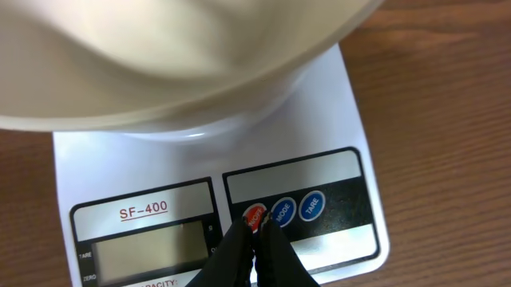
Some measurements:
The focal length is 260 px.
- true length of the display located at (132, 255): 5 centimeters
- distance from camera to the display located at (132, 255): 12 centimeters
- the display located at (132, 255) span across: 2 centimeters
